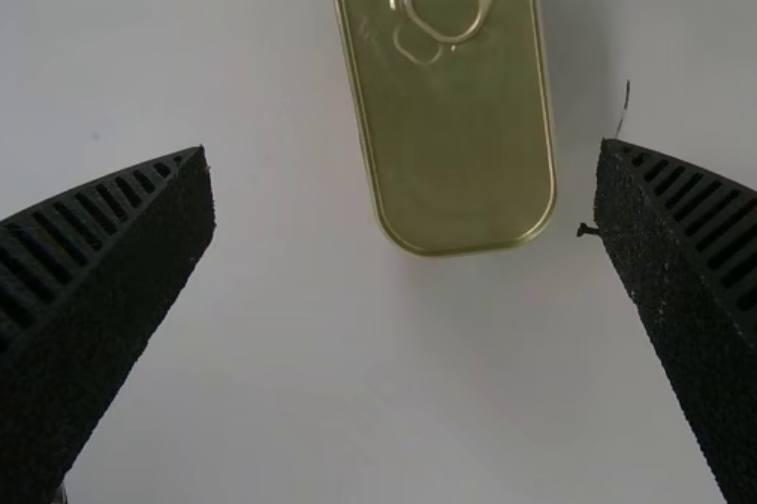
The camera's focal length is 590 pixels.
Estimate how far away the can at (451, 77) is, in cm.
17.6
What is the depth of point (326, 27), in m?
0.22
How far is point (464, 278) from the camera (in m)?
0.24
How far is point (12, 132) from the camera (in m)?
0.23
